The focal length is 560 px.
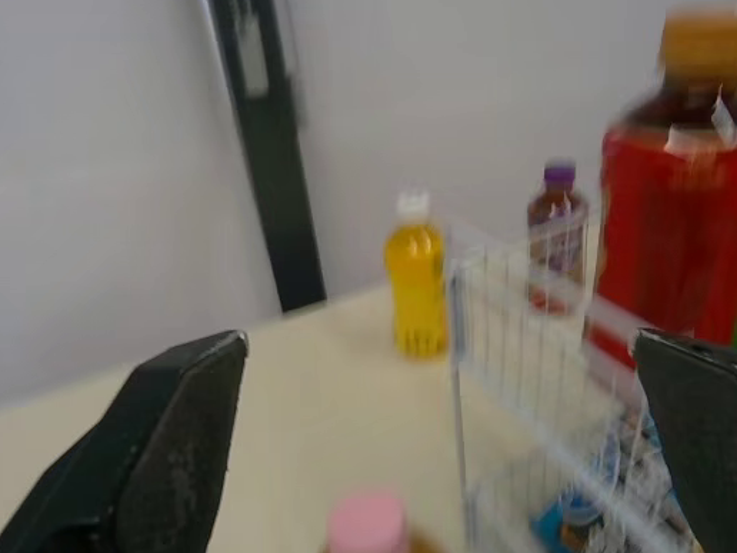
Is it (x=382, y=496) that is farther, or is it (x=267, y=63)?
(x=267, y=63)

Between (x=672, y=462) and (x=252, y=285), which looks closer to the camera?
(x=672, y=462)

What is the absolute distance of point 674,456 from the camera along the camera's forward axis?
3.37 inches

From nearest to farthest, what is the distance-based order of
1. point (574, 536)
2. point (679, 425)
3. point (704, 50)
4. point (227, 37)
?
1. point (679, 425)
2. point (704, 50)
3. point (574, 536)
4. point (227, 37)

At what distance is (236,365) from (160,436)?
31 millimetres

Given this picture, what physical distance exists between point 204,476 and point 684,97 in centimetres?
19.5

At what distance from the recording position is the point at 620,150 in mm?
198

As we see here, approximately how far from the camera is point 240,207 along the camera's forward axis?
73.3 cm

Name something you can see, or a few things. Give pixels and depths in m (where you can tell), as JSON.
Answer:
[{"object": "small yellow bottle", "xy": [417, 286], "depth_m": 0.510}, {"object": "purple-capped bottle", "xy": [554, 243]}]

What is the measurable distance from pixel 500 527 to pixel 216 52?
1.853ft

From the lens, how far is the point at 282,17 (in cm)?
63.8

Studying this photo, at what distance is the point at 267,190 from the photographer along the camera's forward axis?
73.4 cm

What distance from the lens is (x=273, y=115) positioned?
0.695 m

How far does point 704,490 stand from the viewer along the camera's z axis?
0.077 metres

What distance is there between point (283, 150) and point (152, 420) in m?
0.681

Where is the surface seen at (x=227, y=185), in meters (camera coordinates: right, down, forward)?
(-0.175, -0.114, 0.713)

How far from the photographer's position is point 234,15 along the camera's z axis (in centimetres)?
61.8

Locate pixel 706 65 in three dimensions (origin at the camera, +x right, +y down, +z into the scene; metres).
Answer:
(0.114, -0.071, 0.184)
